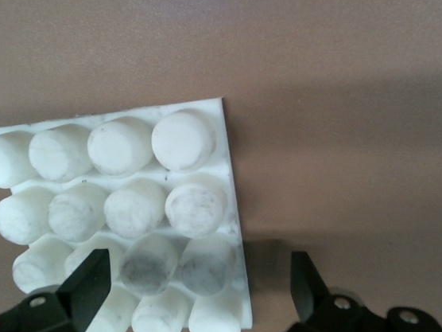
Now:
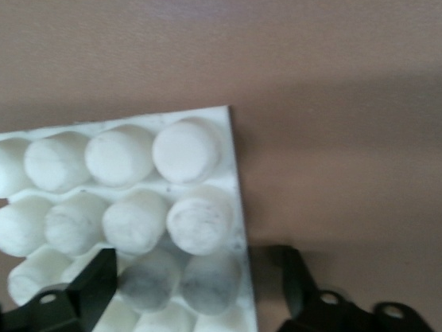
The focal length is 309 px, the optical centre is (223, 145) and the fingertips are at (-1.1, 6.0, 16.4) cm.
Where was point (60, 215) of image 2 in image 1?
[62, 203]
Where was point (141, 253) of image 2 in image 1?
[140, 237]
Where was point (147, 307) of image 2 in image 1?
[146, 290]
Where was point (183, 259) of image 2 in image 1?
[181, 244]
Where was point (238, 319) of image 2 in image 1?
[233, 300]
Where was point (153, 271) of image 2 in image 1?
[152, 254]
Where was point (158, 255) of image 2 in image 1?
[157, 240]
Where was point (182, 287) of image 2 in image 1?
[180, 269]
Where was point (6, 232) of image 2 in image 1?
[11, 221]
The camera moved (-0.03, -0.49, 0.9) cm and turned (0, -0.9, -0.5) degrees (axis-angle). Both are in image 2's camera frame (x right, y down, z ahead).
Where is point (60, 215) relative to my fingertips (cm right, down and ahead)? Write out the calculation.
Same point in image 1: (62, 203)
Lens distortion: small
Without the rotation = (62, 203) rotated by (0, 0.9, 0.5) degrees = (68, 201)
Shift in y = 201 - 215 = -14 px
Pixels from centre = 201 - 145 = 56 px
Depth = (focal length × move down - pixels from centre × move ahead) / shift = (309 × (-0.49) - 56 × 0.9) / (-14) = (-151.41 - 50.4) / (-14) = -201.81 / (-14) = 14.4 cm
Right of the camera = (x - centre x) × depth / focal length = (60 - 223) × 14.4 / 309 = -7.6 cm
Down from the camera = (y - centre y) × depth / focal length = (215 - 145) × 14.4 / 309 = 3.3 cm
Offset = (right, down, depth) - fingertips = (-7.6, 3.3, 14.4) - (-1.1, 6.0, 16.4) = (-6.5, -2.7, -2.0) cm
Between the fingers? no
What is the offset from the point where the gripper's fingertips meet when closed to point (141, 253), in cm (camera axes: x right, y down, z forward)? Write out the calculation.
Same point in image 1: (140, 237)
Lens distortion: small
Without the rotation = (140, 237) rotated by (0, 0.9, 0.5) degrees = (144, 236)
Shift in y = 236 - 253 = -17 px
Pixels from centre = 236 - 145 = 91 px
Depth = (focal length × move down - pixels from centre × move ahead) / shift = (309 × (-0.49) - 91 × 0.9) / (-17) = (-151.41 - 81.9) / (-17) = -233.31 / (-17) = 13.7 cm
Right of the camera = (x - centre x) × depth / focal length = (141 - 223) × 13.7 / 309 = -3.6 cm
Down from the camera = (y - centre y) × depth / focal length = (253 - 145) × 13.7 / 309 = 4.8 cm
Offset = (right, down, depth) - fingertips = (-3.6, 4.8, 13.7) - (-1.1, 6.0, 16.4) = (-2.5, -1.2, -2.7) cm
Between the fingers? maybe
